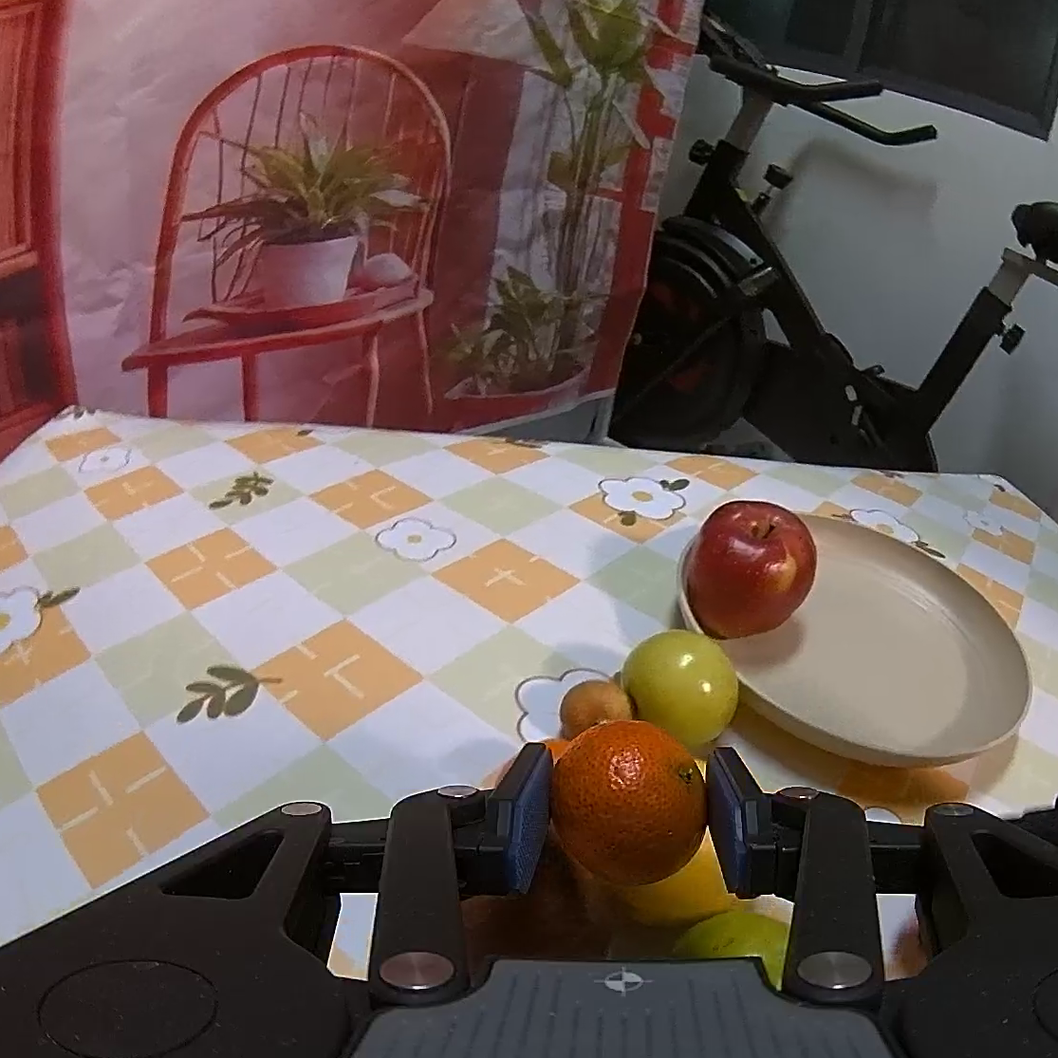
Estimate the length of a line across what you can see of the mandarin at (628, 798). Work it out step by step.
True span ~ 3.4 cm
Opposite edges: (628, 720), (628, 885)
Apparent span = 885 - 720 = 165 px
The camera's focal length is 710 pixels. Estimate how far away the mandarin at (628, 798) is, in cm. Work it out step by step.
Depth = focal length * true span / apparent span = 710 * 3.4 / 165 = 14.6 cm
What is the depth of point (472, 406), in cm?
110.6
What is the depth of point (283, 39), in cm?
52.1
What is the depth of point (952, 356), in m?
1.079
